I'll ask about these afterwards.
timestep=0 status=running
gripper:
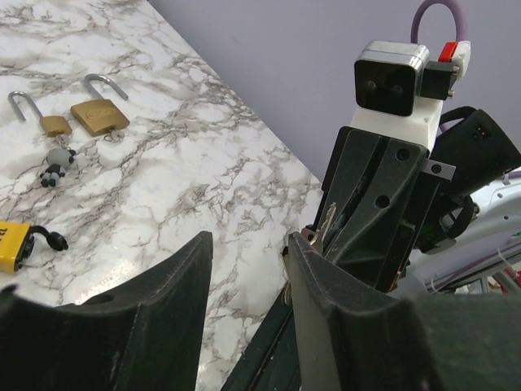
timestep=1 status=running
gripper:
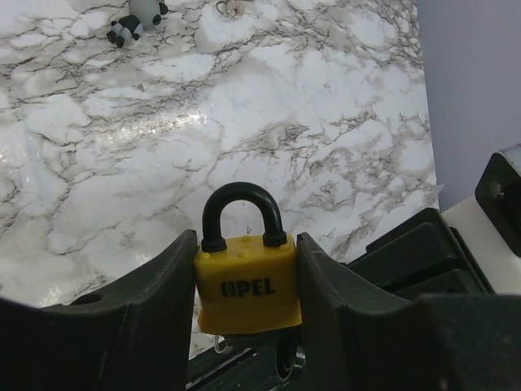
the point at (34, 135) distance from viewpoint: 249 mm.
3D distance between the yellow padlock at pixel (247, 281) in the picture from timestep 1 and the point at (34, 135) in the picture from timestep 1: 228 mm.
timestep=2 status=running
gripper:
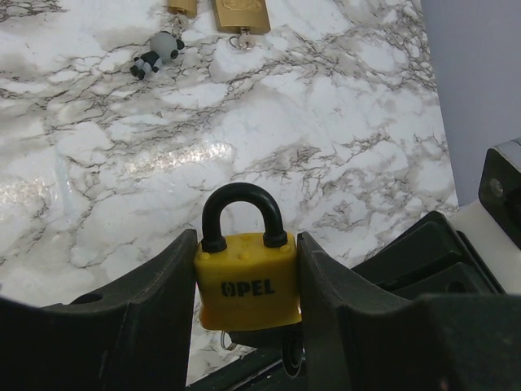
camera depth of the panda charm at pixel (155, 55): 305 mm.
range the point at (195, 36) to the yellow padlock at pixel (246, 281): 309 mm.
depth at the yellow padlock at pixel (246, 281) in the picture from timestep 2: 127 mm.
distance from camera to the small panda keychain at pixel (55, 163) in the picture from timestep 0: 384 mm.
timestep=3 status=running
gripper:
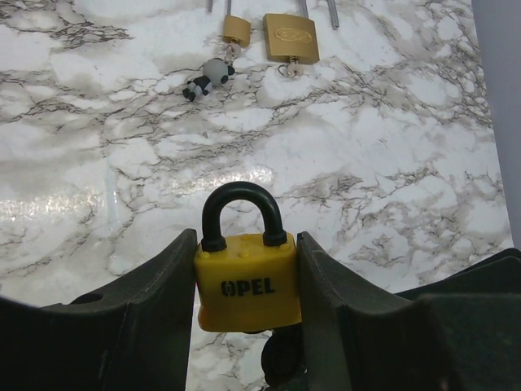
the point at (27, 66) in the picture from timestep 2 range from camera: 268 mm.
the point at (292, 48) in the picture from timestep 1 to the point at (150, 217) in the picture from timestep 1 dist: 263 mm.
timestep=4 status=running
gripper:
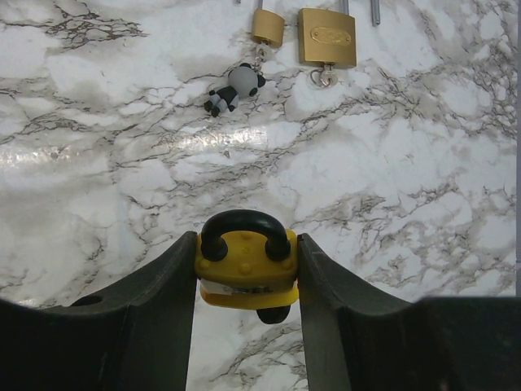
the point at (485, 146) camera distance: 472 mm.
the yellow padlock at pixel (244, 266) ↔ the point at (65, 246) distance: 180 mm.
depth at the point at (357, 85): 357 mm.
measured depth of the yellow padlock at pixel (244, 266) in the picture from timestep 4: 136 mm.
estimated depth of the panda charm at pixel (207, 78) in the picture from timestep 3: 324 mm.
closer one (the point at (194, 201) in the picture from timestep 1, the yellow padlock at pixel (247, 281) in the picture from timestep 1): The yellow padlock at pixel (247, 281) in the picture from timestep 1.
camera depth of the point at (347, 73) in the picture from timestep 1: 448 mm.
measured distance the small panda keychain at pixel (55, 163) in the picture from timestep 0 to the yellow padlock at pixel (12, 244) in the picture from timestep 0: 124 mm.
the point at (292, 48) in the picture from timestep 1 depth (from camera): 391 mm.
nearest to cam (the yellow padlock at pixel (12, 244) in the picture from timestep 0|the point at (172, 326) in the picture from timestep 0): The point at (172, 326) in the picture from timestep 0.
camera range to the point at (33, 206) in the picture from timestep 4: 233 mm.
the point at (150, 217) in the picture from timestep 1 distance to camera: 302 mm.
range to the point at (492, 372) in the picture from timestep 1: 29 mm.
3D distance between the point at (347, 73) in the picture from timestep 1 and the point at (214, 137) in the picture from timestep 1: 233 mm.
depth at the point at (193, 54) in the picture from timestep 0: 764 mm.
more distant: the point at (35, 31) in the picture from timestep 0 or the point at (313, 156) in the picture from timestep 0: The point at (313, 156) in the picture from timestep 0.
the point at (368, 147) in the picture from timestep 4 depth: 370 mm.
